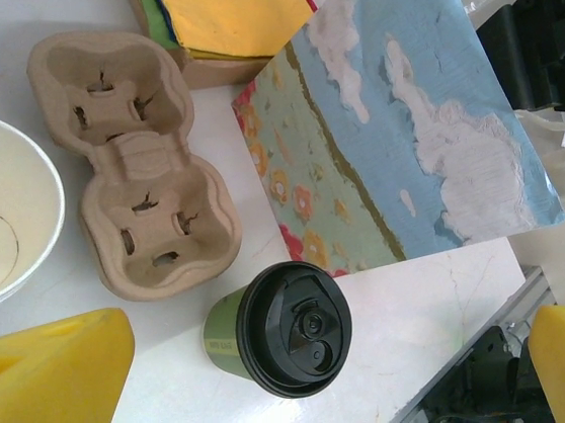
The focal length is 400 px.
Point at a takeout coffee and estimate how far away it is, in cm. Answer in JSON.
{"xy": [288, 330], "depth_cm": 25.3}
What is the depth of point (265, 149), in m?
0.405
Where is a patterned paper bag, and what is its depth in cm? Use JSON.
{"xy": [404, 109], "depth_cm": 26.7}
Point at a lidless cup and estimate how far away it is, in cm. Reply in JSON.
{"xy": [19, 204], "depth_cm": 22.3}
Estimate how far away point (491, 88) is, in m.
0.223
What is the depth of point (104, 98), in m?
0.336
